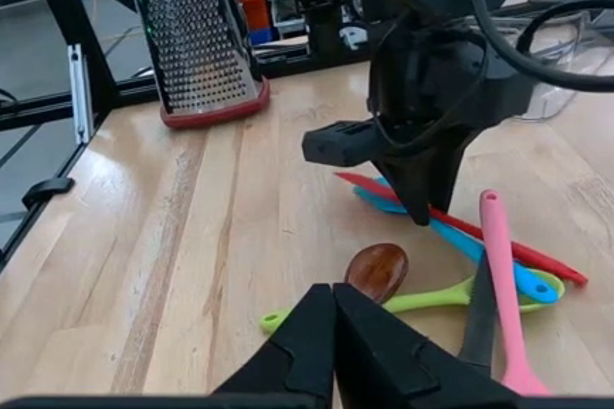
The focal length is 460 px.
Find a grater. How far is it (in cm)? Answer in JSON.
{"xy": [211, 85], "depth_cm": 60.7}
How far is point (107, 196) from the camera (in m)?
0.533
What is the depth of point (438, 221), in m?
0.358
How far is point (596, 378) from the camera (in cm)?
25.7
